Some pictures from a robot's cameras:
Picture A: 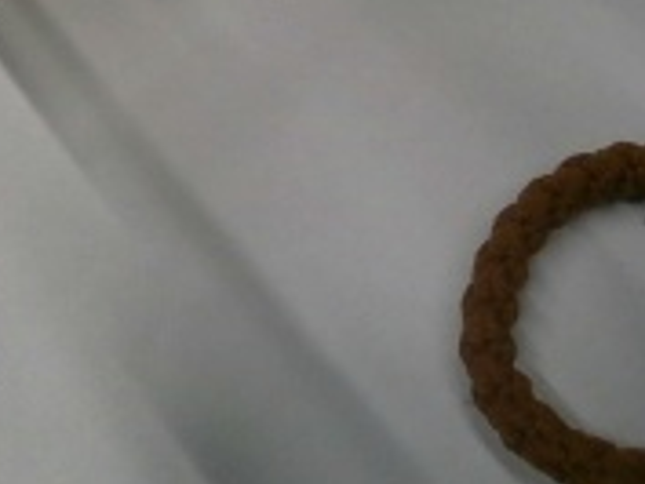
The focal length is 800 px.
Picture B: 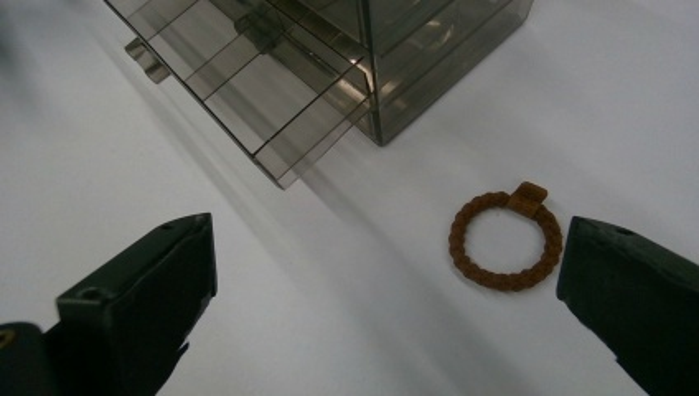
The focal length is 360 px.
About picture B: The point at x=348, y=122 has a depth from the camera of 6.9 inches.
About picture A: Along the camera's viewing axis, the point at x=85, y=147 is 5.1 inches out.
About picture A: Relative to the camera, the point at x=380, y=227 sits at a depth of 4.8 inches.
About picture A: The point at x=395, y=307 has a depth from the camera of 4.7 inches.
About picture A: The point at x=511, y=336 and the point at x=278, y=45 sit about 2.3 inches from each other.
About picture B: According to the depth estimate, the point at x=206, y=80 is 10.1 inches from the camera.
